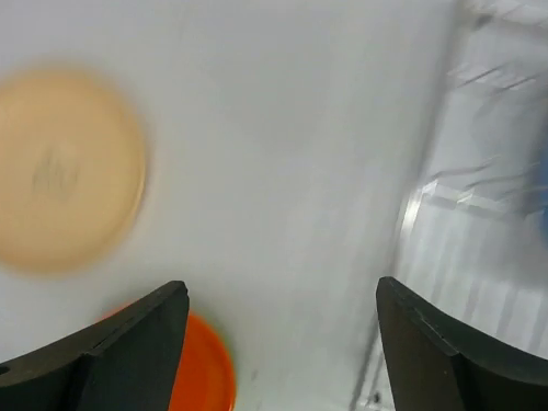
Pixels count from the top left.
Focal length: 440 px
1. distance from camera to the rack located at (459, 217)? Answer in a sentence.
The rack located at (459, 217) sits 39.7 cm from the camera.
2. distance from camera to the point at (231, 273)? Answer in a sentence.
The point at (231, 273) sits 41.9 cm from the camera.
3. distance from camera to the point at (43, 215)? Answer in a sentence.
The point at (43, 215) sits 44.7 cm from the camera.
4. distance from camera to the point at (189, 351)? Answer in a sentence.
The point at (189, 351) sits 40.1 cm from the camera.
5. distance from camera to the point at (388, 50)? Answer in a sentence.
The point at (388, 50) sits 42.8 cm from the camera.
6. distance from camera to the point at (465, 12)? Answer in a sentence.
The point at (465, 12) sits 42.1 cm from the camera.
